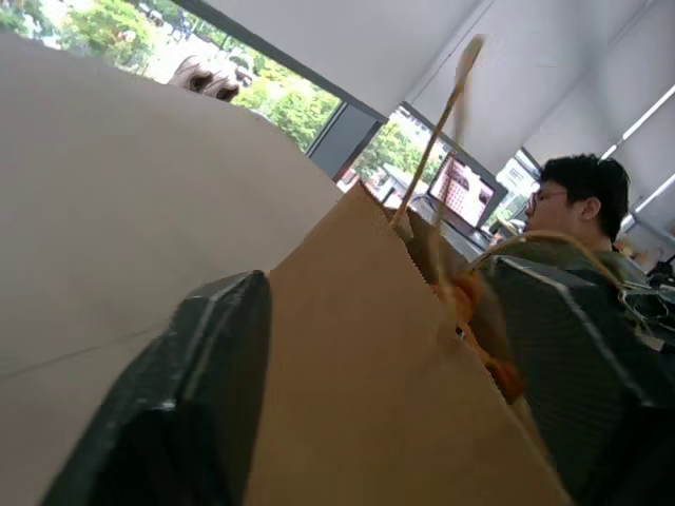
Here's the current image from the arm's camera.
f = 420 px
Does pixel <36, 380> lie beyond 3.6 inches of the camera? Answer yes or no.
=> Yes
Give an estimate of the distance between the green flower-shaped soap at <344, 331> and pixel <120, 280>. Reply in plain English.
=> I can't tell, because I don't see any green flower-shaped soap.
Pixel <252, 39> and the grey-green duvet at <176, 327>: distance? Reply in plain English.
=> No grey-green duvet in view, so I can't say.
